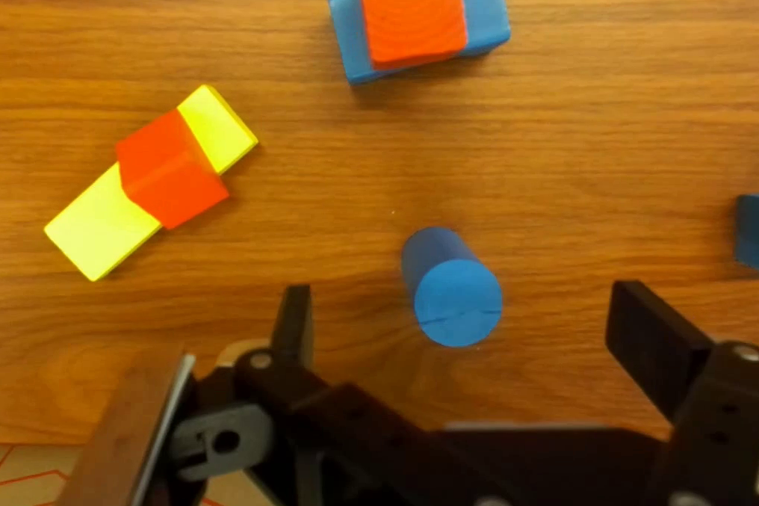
Q: Would you say the blue cylindrical block at x=454, y=288 is wider than 1 centimeter? Reply YES or NO.
A: YES
Q: Find the distance between the blue cylindrical block at x=454, y=288 and the camera. Tell me briefly.
A: Maybe 18 centimeters.
